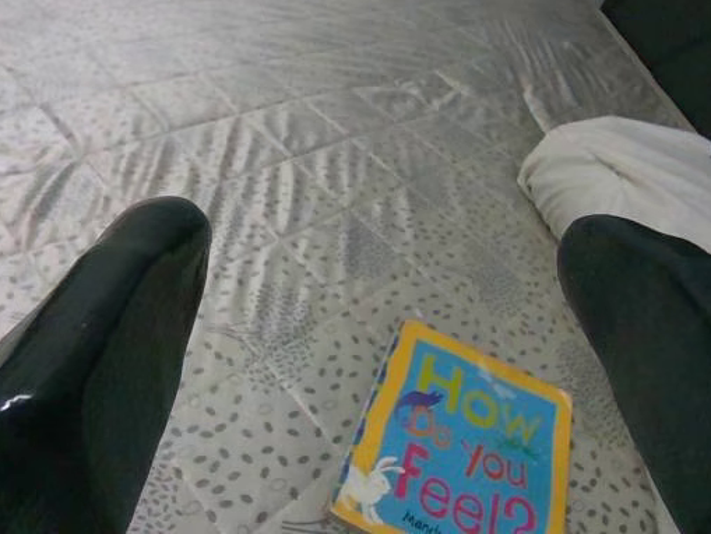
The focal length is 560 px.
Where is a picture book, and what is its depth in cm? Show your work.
Location: (453, 453)
Opposite edges: (365, 416), (566, 501)
Apparent size = sqrt((566 - 365)^2 + (501 - 416)^2) = 218 px
Real size: about 17.5 cm
Distance = focal length * real size / apparent size = 560 * 17.5 / 218 = 45.0 cm
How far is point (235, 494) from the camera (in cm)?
39.6
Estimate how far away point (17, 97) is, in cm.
64.0
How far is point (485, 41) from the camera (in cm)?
110.3
